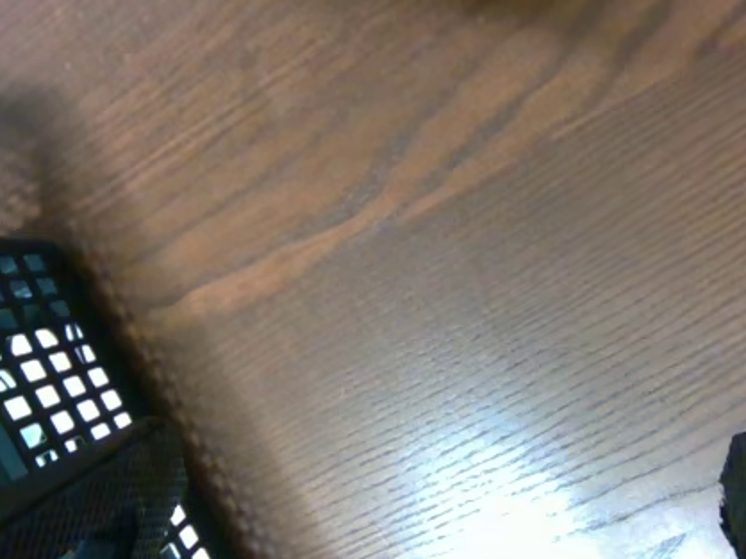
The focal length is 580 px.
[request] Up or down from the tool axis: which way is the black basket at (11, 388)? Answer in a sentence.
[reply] In the gripper's own frame, pointing straight at the black basket at (11, 388) requires the gripper to move down.
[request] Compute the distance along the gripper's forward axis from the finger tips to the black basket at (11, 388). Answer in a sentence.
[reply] Moving straight along its axis, the tool tip reaches the level of the black basket at (11, 388) after 4.2 in.
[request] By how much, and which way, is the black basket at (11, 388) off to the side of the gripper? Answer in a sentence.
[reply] The sideways correction needed to align the end effector with the black basket at (11, 388) is 6.6 in left.
